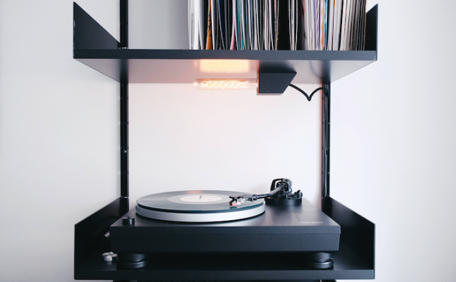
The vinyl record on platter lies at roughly 78.3 cm from the camera.
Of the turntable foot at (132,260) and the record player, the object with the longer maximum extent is the record player.
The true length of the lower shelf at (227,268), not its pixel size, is 60.5 cm.
